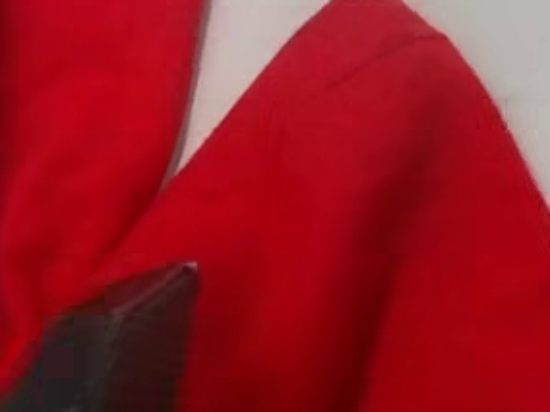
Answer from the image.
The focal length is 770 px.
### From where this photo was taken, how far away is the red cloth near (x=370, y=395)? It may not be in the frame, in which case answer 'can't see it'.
10.0 cm

